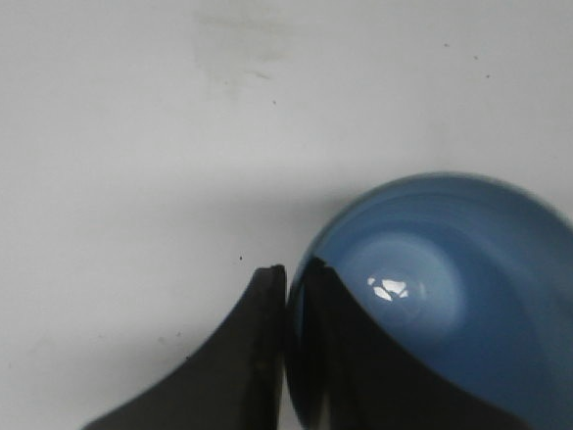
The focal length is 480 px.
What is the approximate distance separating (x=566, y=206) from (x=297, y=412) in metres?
0.145

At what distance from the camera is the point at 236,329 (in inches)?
3.41

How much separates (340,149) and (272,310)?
0.345 ft

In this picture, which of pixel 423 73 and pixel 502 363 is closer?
pixel 502 363

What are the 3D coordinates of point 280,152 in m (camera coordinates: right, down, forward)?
(-0.002, -0.025, 0.186)

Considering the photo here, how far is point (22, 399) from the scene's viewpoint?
0.179 metres

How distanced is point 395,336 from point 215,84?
0.118 m

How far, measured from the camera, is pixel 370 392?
0.066 meters

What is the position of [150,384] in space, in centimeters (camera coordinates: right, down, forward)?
(-5.0, 6.2, 18.1)

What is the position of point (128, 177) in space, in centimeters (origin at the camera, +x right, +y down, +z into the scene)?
(-6.0, -1.4, 18.3)

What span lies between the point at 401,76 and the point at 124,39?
0.109 metres

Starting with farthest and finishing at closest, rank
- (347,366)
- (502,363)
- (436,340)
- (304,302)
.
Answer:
(436,340) > (502,363) > (304,302) > (347,366)

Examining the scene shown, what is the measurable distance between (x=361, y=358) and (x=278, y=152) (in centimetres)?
12.1

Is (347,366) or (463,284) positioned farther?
(463,284)

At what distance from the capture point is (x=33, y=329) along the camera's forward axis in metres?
0.180

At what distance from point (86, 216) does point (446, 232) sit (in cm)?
13.3

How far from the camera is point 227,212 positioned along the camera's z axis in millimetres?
185

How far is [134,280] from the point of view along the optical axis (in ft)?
0.597

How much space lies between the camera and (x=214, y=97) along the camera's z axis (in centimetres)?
18.6

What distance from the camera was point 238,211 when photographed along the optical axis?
18.5cm

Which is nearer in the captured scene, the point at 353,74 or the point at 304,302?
the point at 304,302

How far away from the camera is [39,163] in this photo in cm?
18.1

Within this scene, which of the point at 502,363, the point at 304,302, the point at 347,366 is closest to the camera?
the point at 347,366
